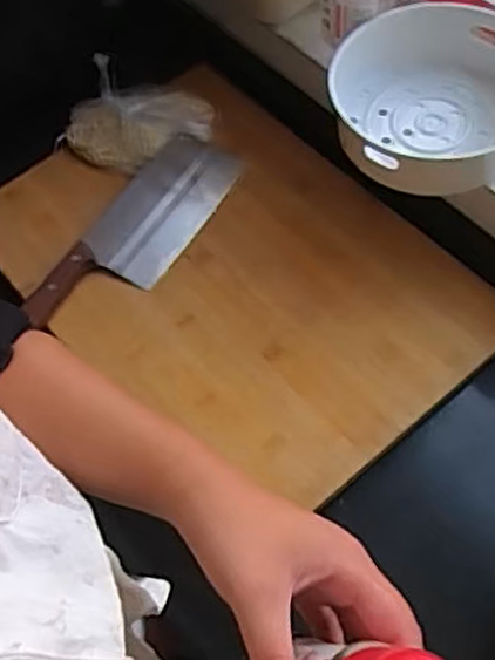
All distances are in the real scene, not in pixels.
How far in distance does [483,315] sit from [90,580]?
50.5cm

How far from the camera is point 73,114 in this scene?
892 millimetres

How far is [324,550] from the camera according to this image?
376 millimetres

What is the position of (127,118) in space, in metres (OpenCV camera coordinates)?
(-0.132, -0.231, 0.842)

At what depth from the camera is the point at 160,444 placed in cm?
39.9

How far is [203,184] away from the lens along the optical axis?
838 mm

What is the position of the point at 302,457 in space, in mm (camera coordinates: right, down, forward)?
(46, 110, 669)

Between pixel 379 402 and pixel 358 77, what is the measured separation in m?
0.336

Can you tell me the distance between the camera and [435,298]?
746mm

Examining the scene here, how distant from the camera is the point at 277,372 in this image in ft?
2.357

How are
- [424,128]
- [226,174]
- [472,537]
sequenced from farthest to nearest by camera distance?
1. [226,174]
2. [424,128]
3. [472,537]

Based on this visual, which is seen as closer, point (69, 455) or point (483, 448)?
point (69, 455)

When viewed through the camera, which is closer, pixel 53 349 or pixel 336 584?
pixel 336 584

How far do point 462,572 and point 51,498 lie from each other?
1.346 feet

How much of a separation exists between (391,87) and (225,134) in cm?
18.6

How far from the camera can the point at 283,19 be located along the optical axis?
31.81 inches

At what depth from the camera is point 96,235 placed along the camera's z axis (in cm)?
79.1

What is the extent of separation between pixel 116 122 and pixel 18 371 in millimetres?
510

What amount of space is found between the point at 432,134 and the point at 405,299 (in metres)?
0.159

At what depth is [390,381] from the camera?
70.1cm

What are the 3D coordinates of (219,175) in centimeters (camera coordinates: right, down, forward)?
(-3.1, -16.9, 84.3)

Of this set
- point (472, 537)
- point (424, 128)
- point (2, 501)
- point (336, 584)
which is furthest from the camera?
point (424, 128)

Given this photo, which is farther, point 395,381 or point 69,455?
point 395,381
